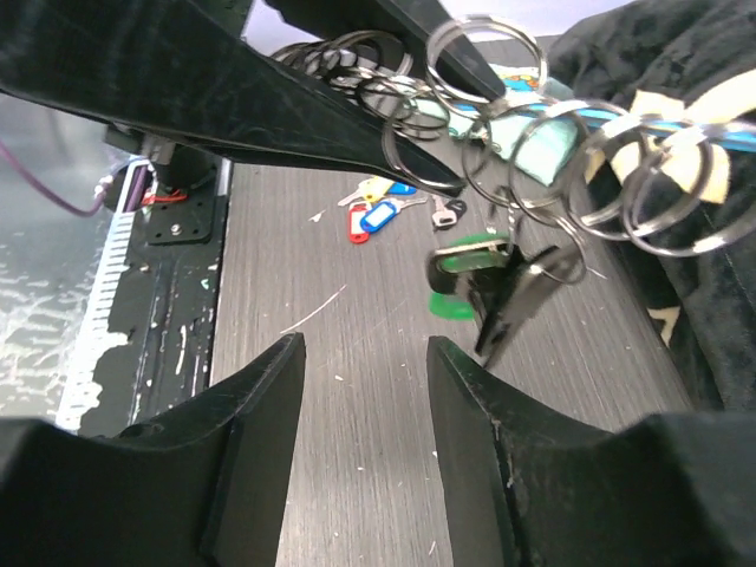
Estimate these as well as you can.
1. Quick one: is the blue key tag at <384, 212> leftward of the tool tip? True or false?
False.
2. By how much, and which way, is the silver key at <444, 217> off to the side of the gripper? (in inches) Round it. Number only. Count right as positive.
+3
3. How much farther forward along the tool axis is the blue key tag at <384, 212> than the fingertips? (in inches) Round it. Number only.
12
